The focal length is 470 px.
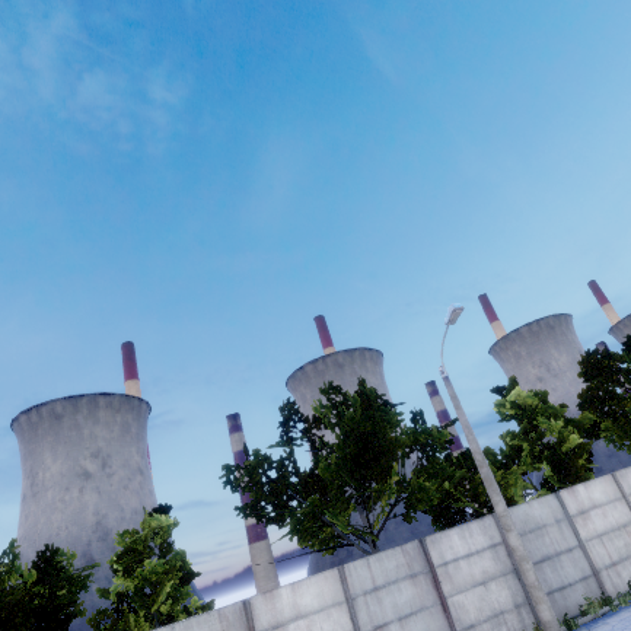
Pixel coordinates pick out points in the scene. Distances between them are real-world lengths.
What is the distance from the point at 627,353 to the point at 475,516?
13.2 meters

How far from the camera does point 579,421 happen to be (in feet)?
63.2

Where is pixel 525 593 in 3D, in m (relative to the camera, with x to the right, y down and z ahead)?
(6.91, 9.19, 14.52)

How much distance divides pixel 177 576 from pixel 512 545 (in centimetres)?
1202

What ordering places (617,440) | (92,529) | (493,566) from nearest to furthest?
(493,566)
(617,440)
(92,529)

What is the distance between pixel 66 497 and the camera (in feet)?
262

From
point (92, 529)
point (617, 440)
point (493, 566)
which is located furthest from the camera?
point (92, 529)

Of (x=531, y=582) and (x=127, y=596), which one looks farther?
(x=127, y=596)

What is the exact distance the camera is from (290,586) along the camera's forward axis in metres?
13.5

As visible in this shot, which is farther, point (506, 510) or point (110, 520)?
point (110, 520)

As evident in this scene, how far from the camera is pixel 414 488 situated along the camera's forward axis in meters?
18.0

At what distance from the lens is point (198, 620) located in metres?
12.6

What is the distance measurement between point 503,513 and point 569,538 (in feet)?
12.1

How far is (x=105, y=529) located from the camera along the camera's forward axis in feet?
255

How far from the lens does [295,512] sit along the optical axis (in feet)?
62.8

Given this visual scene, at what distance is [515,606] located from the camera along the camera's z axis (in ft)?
46.9

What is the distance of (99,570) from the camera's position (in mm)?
73083

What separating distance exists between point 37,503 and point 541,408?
287 ft

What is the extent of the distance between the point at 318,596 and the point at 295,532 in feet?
14.3

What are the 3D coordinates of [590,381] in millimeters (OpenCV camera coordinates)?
(15973, 3913, 25867)

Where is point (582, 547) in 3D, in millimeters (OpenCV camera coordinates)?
(9495, 8294, 15665)

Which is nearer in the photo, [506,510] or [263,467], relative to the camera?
[506,510]

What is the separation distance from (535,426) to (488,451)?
3510 millimetres
